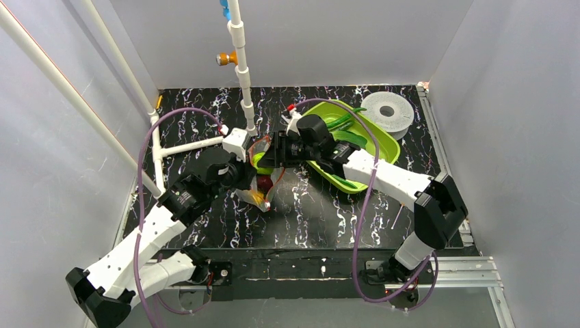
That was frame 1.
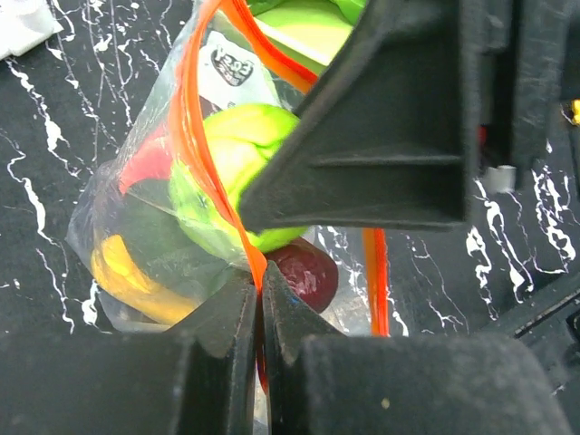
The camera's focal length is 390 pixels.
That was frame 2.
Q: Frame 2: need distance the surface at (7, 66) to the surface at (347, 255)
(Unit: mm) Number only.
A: 362
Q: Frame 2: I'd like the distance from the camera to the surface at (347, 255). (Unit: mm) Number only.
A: 388
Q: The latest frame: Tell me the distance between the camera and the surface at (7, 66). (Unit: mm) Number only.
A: 338
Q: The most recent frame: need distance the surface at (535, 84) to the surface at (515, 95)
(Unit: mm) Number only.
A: 6
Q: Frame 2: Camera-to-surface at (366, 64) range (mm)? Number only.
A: 113
